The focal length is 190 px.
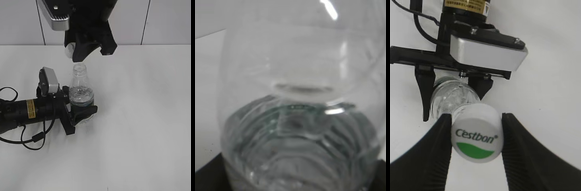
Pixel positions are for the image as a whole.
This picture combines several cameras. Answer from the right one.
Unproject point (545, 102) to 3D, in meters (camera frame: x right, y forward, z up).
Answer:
(0.118, 0.391, -0.014)

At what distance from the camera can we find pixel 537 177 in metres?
0.06

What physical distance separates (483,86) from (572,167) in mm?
201

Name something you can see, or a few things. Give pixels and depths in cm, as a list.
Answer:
- cap (476, 139): 11.2 cm
- bottle (448, 97): 21.1 cm

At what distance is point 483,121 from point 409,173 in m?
0.05

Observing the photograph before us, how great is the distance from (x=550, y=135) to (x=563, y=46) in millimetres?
178

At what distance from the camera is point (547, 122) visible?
399mm

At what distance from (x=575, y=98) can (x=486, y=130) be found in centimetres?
35.3

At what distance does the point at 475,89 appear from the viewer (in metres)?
0.27

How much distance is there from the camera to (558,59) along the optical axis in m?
0.39

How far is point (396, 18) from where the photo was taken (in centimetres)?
28.1

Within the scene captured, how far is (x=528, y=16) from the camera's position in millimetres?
351

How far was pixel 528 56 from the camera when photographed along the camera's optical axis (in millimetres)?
364

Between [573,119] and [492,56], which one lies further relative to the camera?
[573,119]

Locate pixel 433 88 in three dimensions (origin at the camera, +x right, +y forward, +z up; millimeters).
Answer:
(-65, 244, 9)

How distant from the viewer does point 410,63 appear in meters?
0.23

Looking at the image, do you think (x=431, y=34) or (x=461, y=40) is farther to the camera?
(x=431, y=34)

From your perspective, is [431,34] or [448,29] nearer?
[448,29]
